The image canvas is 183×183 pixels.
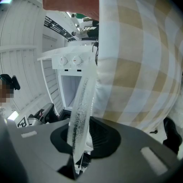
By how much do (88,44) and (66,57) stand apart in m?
3.12

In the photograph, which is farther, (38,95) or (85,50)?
(38,95)

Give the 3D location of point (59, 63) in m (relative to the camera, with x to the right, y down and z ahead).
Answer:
(-0.160, -0.144, 0.227)

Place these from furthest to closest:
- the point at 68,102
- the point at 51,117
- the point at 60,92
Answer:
the point at 68,102
the point at 60,92
the point at 51,117

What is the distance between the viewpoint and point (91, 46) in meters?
0.96

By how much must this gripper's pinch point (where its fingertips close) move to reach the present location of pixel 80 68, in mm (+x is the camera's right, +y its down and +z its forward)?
(-42, -165, 143)

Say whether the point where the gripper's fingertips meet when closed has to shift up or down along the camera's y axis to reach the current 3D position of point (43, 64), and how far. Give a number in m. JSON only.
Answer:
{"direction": "up", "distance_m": 0.643}

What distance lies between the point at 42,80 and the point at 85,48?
6.522ft

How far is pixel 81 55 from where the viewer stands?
0.698 ft

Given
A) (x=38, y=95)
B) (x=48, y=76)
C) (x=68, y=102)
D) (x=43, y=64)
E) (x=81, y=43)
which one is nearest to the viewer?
(x=68, y=102)

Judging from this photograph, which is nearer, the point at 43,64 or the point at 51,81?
the point at 43,64

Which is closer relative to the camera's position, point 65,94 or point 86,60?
point 86,60

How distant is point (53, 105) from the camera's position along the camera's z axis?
21.1 centimetres

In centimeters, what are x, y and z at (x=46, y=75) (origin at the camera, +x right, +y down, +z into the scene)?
(-107.6, -38.9, 102.0)

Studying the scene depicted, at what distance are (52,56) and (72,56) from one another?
0.13 m

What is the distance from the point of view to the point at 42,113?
0.15 meters

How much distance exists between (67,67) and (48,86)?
51.84 inches

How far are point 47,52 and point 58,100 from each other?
155.2 cm

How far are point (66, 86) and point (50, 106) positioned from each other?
207mm

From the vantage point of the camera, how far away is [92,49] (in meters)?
0.96

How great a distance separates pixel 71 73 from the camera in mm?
290

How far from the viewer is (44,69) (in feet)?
3.04

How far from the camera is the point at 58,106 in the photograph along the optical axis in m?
1.67

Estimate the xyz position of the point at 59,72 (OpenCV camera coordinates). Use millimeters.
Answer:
(-197, -118, 291)

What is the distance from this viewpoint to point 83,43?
2316mm

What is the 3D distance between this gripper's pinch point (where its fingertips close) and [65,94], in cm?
33.8
